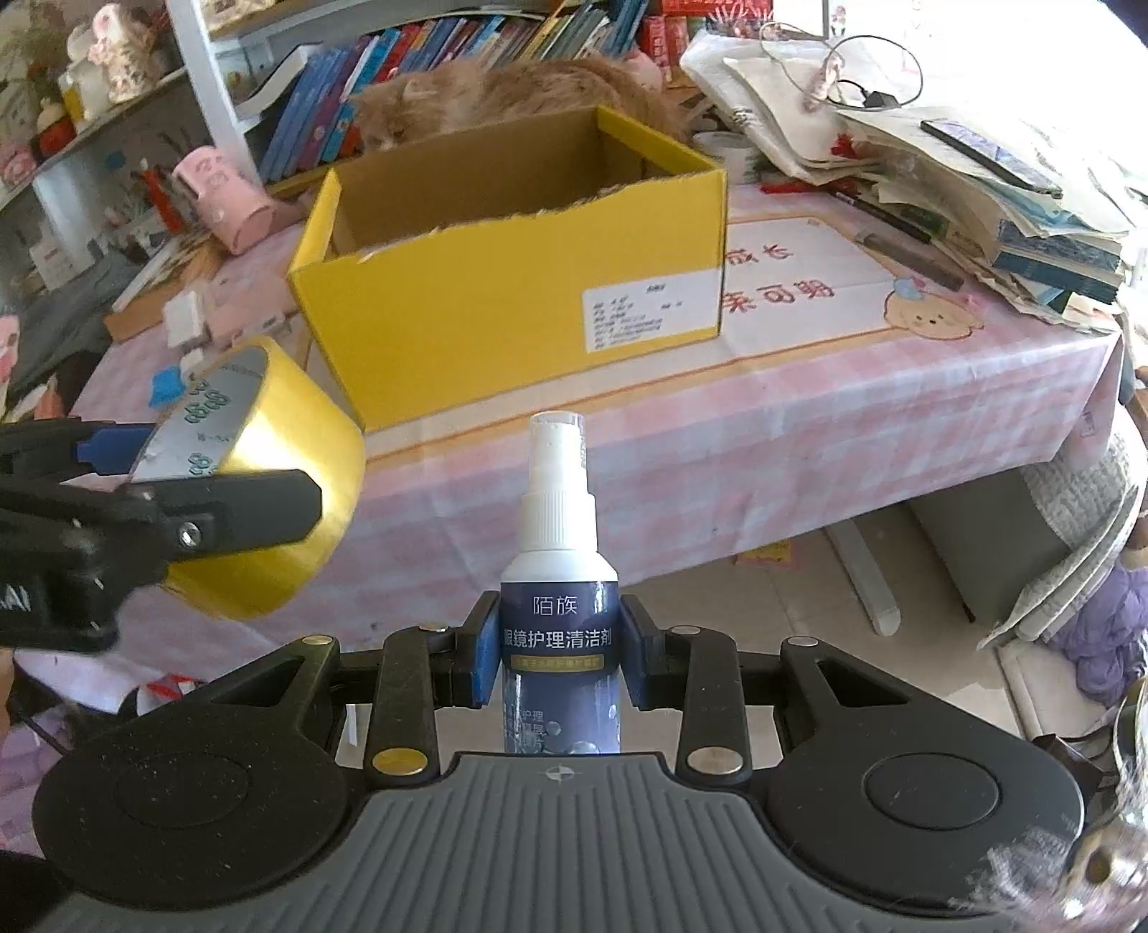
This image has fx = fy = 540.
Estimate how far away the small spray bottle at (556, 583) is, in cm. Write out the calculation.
True size: about 2.7 cm
Edges: (500, 583), (618, 583)
Apparent size = 618 - 500 = 118 px
Distance from the camera = focal length * true size / apparent size = 540 * 2.7 / 118 = 12.4 cm
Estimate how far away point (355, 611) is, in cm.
37.1
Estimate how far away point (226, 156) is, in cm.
55.7
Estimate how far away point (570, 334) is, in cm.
30.6
